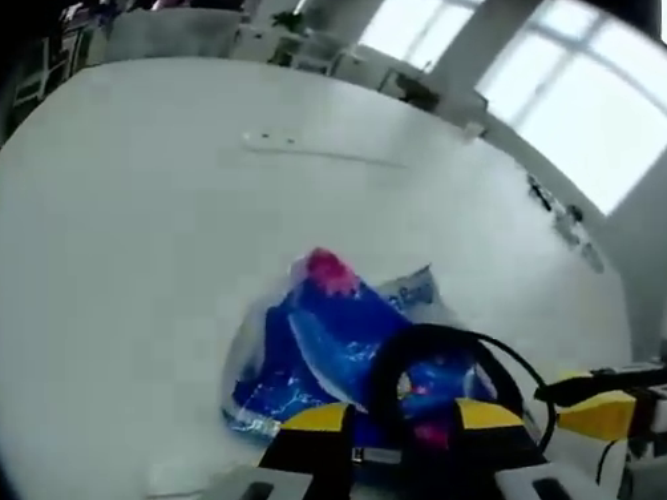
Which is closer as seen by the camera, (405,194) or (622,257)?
(405,194)

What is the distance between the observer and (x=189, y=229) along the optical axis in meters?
0.189

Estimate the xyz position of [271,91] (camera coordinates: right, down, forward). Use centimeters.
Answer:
(-14.0, -32.0, 49.9)

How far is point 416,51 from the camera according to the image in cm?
269.5

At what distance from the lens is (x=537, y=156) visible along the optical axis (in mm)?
1857

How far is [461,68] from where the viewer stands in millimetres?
2289

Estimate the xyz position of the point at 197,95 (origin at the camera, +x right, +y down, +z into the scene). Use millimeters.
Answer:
(-238, -256, 377)

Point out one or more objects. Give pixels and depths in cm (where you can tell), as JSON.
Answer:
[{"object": "white table", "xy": [113, 222]}, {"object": "blue plastic packet", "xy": [320, 342], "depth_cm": 13.1}, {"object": "black cable coil", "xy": [453, 366]}, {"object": "thin strip", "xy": [326, 153], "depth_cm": 35.7}]

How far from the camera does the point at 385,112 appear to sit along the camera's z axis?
2.332ft

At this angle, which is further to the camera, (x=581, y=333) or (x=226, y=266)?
(x=581, y=333)

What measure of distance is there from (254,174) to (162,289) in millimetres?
151

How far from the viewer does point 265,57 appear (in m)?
2.368

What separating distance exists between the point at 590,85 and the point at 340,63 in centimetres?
246.8

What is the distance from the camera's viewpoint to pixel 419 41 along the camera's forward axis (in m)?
2.640

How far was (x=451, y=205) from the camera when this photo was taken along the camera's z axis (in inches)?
15.52

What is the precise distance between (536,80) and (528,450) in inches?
112.95

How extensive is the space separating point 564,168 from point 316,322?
251.9 cm

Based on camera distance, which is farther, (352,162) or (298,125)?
(298,125)
